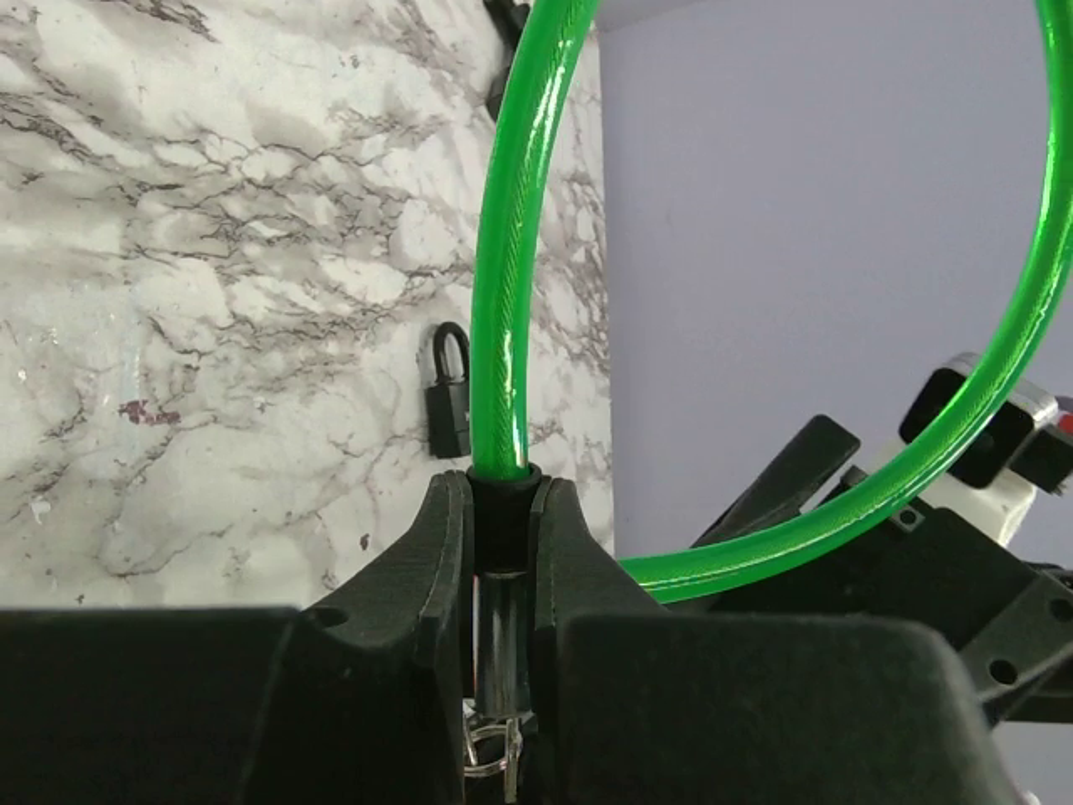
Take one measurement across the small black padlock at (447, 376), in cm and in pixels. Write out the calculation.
True size ≈ 8.9 cm
Edge pixels: (446, 322), (449, 456)
Size in pixels = √((449 − 446)² + (456 − 322)²) = 134 px
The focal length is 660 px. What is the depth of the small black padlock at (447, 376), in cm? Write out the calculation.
Depth = focal length × true size / size in pixels = 660 × 8.9 / 134 = 43.8 cm
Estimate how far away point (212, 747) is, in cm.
3.0
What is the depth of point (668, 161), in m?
0.798
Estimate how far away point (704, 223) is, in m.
0.776
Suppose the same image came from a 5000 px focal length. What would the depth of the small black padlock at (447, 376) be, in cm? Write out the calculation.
Depth = focal length × true size / size in pixels = 5000 × 8.9 / 134 = 332.1 cm
